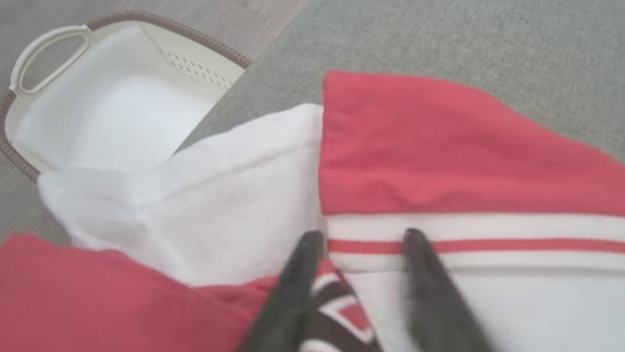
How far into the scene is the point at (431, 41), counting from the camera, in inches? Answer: 6.9 inches
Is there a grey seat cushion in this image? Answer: yes
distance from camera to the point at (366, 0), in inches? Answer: 7.8 inches
